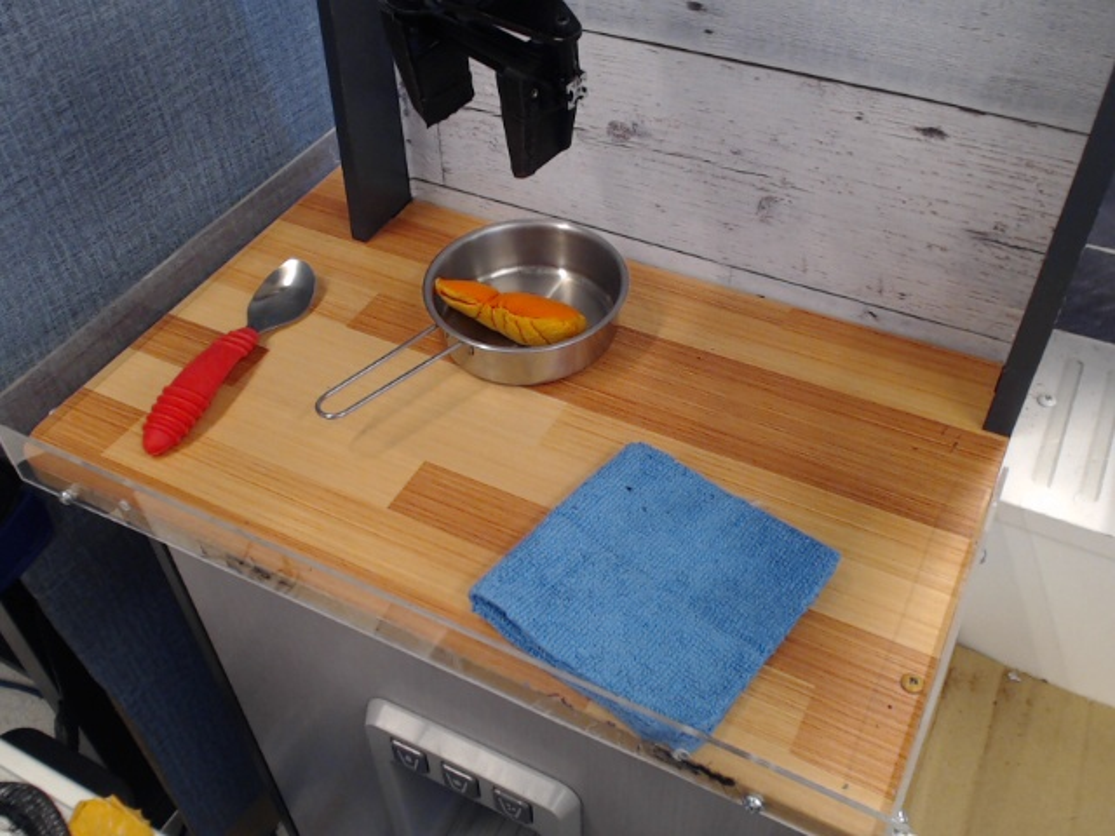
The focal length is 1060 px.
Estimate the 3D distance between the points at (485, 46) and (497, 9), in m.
0.021
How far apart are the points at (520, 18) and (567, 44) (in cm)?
1.9
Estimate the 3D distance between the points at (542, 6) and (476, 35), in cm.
3.5
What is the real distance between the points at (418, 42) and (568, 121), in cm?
6.6
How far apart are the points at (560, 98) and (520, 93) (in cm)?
1.4
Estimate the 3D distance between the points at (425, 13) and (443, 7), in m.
0.031
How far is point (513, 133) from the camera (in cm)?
38.8
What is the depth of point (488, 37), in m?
0.384
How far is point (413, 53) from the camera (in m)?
0.407
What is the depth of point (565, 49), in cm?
35.6
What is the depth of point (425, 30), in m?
0.404
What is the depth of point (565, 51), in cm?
35.7
